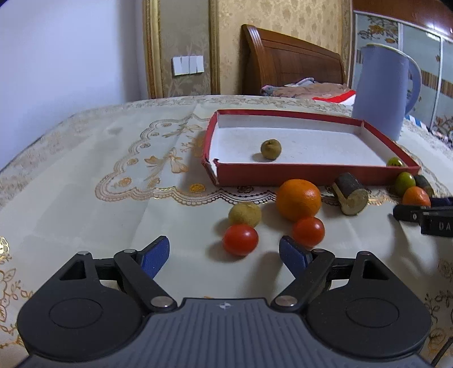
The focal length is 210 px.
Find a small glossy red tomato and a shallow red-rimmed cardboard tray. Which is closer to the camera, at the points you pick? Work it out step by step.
Small glossy red tomato: at (239, 240), depth ~ 15.5 cm
Shallow red-rimmed cardboard tray: at (321, 147), depth ~ 32.4 cm
Comparison: 15.5 < 32.4
Closer to the camera: small glossy red tomato
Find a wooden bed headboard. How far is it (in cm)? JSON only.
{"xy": [277, 59], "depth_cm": 121.5}
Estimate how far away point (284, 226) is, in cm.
18.9
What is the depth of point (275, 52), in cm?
119.1
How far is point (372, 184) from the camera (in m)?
0.24
